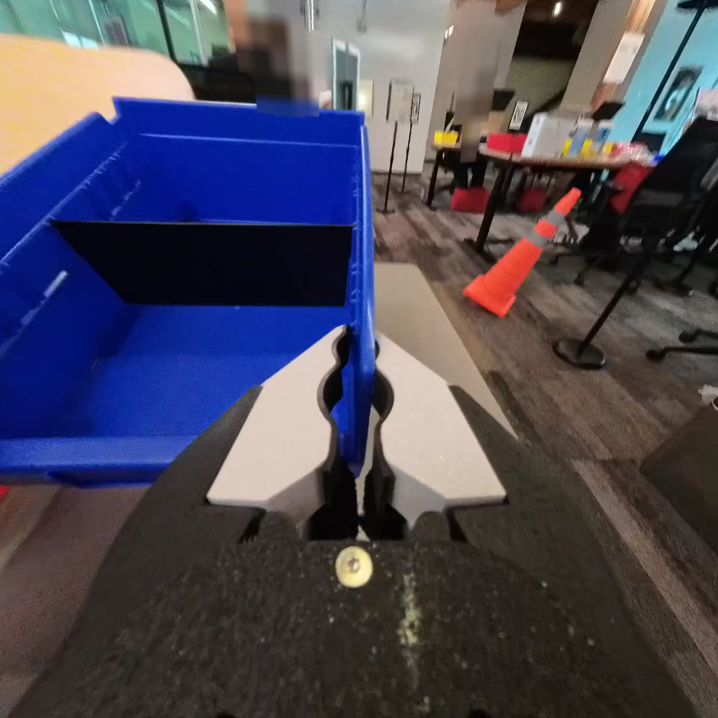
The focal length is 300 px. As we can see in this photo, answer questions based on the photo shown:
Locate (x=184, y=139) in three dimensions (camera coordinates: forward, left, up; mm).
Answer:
(271, 157, 198)

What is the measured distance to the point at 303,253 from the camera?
0.699 feet

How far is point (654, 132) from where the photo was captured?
4.133 metres

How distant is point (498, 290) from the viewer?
72.72 inches

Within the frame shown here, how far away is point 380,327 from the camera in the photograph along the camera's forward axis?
48.8 centimetres

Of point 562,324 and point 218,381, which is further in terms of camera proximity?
point 562,324

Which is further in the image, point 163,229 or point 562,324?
point 562,324

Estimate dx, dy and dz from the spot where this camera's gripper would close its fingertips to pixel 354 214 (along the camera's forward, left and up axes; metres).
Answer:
(0.083, 0.003, 0.098)

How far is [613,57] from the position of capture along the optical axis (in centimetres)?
391.4

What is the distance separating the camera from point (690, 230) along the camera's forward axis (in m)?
2.051

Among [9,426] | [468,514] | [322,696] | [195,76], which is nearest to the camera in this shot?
[322,696]

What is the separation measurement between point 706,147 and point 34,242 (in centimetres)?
289.5

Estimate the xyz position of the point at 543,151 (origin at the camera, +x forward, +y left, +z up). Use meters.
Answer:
(2.076, -1.269, 1.432)

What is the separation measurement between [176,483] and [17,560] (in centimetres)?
27.9

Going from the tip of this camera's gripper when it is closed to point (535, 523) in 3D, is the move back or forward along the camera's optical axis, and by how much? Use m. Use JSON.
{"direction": "back", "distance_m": 0.093}

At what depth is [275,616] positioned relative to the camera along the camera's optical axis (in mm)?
44

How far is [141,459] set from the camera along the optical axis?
127 millimetres

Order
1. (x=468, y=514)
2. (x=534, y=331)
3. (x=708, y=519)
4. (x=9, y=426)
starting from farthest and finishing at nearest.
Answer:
(x=534, y=331)
(x=708, y=519)
(x=9, y=426)
(x=468, y=514)

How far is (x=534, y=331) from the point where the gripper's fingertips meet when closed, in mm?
1927

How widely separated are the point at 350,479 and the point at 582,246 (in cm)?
335.5

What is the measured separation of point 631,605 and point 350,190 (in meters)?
1.176

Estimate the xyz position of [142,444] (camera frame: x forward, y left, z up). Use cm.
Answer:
(13.1, 9.4, -3.7)

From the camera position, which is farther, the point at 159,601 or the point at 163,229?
the point at 163,229

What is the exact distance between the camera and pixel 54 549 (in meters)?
0.223

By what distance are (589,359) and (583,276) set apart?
3.836ft

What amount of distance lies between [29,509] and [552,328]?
2137 millimetres

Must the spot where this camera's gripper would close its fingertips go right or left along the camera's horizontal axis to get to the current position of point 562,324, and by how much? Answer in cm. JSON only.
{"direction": "right", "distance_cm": 125.1}
